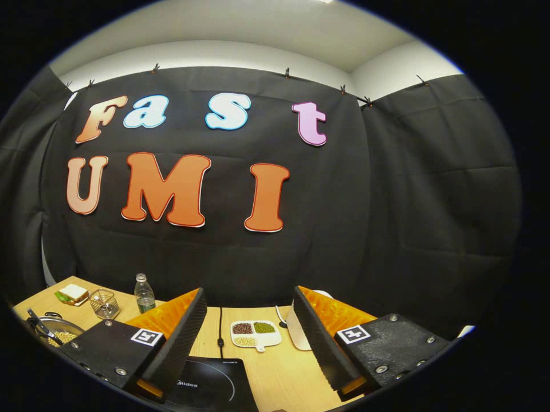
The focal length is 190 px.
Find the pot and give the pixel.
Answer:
(57, 335)

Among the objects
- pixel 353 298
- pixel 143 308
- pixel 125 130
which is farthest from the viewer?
pixel 353 298

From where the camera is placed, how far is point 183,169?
1.847ft

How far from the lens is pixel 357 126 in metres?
0.832

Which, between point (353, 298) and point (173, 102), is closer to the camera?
point (173, 102)

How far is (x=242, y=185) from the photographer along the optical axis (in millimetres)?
641

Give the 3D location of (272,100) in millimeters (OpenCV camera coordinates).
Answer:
(8, -529, 685)

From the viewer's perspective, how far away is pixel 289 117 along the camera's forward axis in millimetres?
706

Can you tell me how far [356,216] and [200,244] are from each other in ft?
2.286

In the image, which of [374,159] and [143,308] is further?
[374,159]

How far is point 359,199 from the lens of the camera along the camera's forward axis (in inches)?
32.13

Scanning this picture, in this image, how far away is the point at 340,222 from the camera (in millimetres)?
783

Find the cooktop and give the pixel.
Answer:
[209, 389]

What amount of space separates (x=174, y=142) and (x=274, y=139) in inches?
14.94

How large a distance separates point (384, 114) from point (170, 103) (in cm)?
104.8

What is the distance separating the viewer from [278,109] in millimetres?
692

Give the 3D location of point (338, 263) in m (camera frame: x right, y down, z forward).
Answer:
(0.311, 0.303, 0.793)

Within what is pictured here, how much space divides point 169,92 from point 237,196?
0.598 m

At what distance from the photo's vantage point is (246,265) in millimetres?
657
